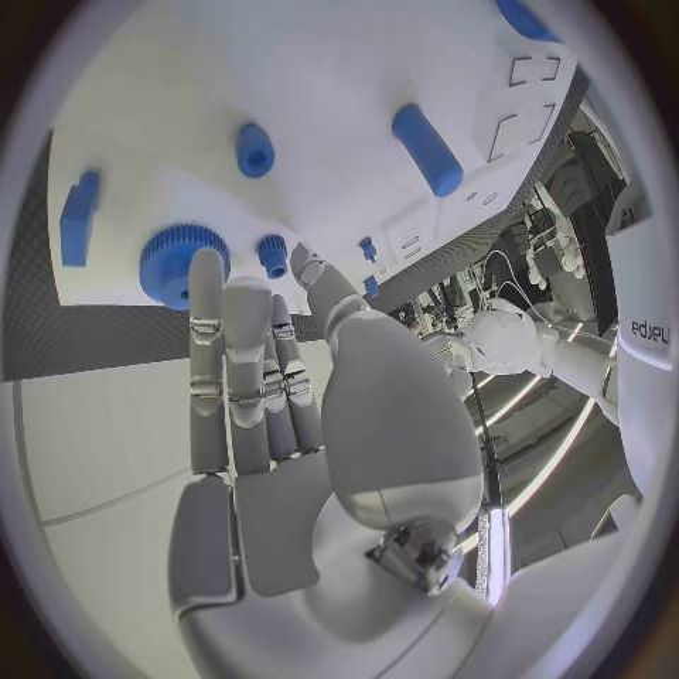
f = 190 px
The camera sees the blue gear at pixel (173, 260) at a depth of 8.1 cm.
Judging by eye, the point at (484, 173) is 12.7 cm from the camera.
Between the point at (484, 173) and the blue gear at pixel (173, 260), the distance is 26.2 cm.
The range from the camera to the point at (256, 198) is 9.1 cm.
The point at (386, 167) is at a depth of 10.5 cm.
The distance from the camera to the point at (293, 187) is 9.6 cm.
The real-world distance between the point at (386, 242) and the point at (386, 167) is approximately 9.9 cm.
